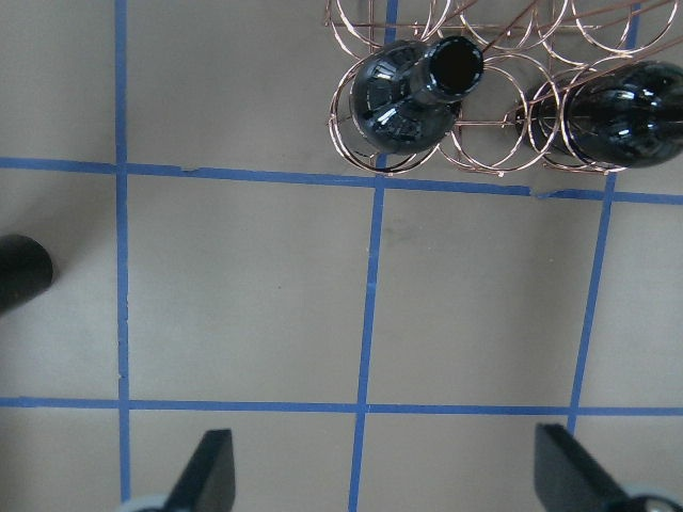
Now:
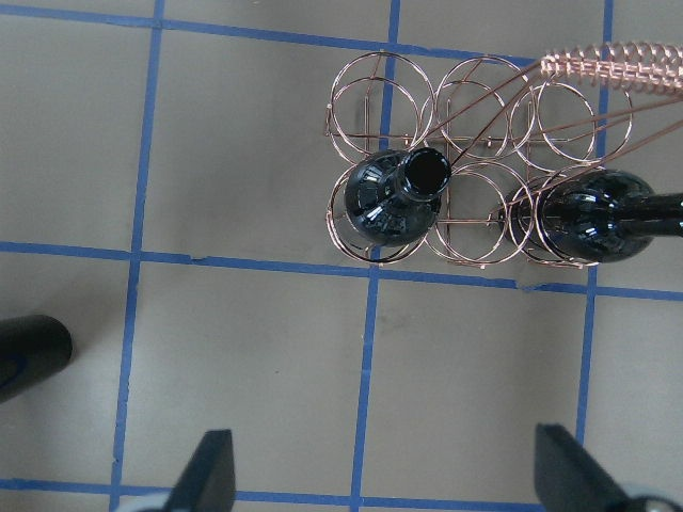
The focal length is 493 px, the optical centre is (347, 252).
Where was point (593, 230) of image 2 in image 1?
[628, 132]
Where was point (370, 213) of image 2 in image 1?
[382, 117]
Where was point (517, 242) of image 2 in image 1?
[536, 146]
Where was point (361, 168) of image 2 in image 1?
[370, 63]
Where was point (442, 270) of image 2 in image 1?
[452, 177]
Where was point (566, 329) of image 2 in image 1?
[579, 237]
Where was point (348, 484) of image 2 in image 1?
[354, 393]
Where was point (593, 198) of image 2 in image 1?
[631, 96]
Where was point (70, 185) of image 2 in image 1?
[39, 89]
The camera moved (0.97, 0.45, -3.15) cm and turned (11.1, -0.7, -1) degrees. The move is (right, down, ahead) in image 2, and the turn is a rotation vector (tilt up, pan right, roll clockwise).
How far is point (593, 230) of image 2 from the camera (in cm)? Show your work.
Same point in image 1: (628, 132)
Lens distortion: small
Without the rotation = (628, 132) rotated by (-11.1, 0.7, 1) degrees = (630, 234)
Parallax in x = 630 − 593 = 37 px
Pixels from centre = 630 − 347 = 283 px
Depth = (focal length × move right − pixels from centre × move ahead) ÷ parallax = (493 × 0.97 − 283 × (-3.15)) ÷ 37 = (478.21 − (-891.45)) ÷ 37 = 1369.66 ÷ 37 = 37.0 cm
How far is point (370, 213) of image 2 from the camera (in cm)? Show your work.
Same point in image 1: (382, 117)
Lens distortion: small
Without the rotation = (382, 117) rotated by (-11.1, 0.7, 1) degrees = (388, 216)
Parallax in x = 388 − 370 = 18 px
Pixels from centre = 388 − 347 = 41 px
Depth = (focal length × move right − pixels from centre × move ahead) ÷ parallax = (493 × 0.97 − 41 × (-3.15)) ÷ 18 = (478.21 − (-129.15)) ÷ 18 = 607.36 ÷ 18 = 33.7 cm
